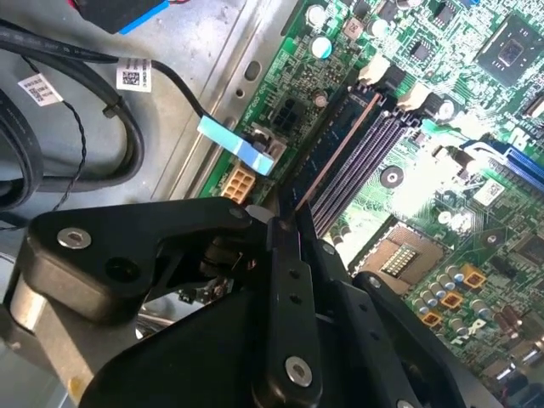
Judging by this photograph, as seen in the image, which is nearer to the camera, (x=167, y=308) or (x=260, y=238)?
(x=260, y=238)

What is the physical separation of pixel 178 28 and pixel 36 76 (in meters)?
0.067

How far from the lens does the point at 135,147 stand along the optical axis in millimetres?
168

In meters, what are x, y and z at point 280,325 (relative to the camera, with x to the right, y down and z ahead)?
(0.002, 0.025, 0.068)

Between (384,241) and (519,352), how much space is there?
0.450ft

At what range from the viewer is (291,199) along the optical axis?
0.146 m

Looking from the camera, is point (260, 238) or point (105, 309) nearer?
point (105, 309)

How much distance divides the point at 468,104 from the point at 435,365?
12.3 cm

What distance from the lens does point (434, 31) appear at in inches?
5.47

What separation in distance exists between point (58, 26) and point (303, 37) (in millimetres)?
104

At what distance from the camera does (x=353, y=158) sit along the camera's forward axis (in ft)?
0.525

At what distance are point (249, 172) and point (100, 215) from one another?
8.6 centimetres

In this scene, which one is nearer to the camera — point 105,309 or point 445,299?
point 105,309

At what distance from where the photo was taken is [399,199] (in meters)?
0.178

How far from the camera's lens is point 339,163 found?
0.528 feet

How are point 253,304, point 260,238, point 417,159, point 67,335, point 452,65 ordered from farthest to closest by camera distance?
point 417,159
point 452,65
point 260,238
point 253,304
point 67,335

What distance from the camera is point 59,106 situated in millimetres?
161

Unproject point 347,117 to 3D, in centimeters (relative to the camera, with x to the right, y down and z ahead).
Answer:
(3.2, -3.7, 14.4)

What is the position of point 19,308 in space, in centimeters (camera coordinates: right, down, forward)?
(-5.2, 2.1, 6.8)

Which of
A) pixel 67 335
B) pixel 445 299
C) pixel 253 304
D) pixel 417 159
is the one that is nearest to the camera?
pixel 67 335

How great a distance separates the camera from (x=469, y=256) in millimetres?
199

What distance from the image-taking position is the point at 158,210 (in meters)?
0.090
